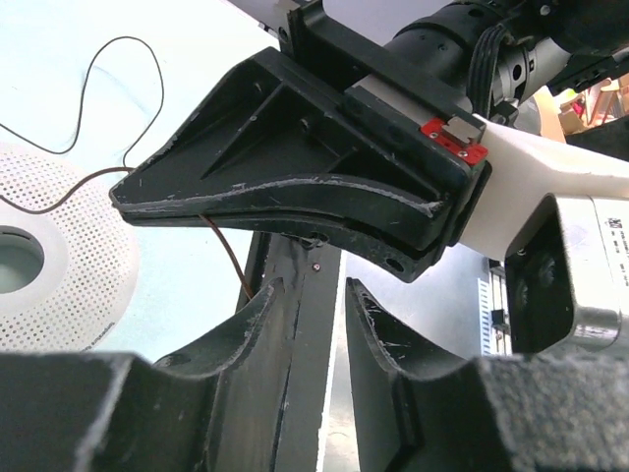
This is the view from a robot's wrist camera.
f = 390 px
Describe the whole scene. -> A black robotic gripper reaches in from the upper right and grips a thin brown cable that loops across a pale surface. A white round object with a perforated face and a hole in its middle sits at the left. Two dark, ridged fingers fill the bottom edge of the view, and part of a cluttered room is visible at the upper right.
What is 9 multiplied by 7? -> Nine multiplied by seven is 63.
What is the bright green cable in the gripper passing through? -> The cable is brown, not green; it passes through the black gripper's jaws.
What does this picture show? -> A black robot gripper holds a thin brown cable above a pale surface, with a white perforated round object at the left.
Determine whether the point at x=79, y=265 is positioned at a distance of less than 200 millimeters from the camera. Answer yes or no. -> no
